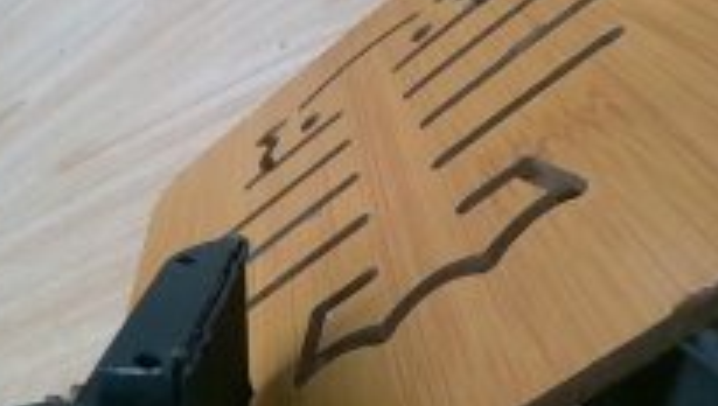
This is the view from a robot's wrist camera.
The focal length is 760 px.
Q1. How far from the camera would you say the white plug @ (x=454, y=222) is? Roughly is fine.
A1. I'd need a view that shows the white plug, and this one doesn't.

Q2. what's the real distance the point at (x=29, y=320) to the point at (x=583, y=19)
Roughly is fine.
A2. Around 7 inches, point to point.

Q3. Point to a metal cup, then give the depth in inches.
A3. I can't tell, because I don't see any metal cup.

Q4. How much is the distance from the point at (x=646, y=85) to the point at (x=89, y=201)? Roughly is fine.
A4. Roughly 8 inches.

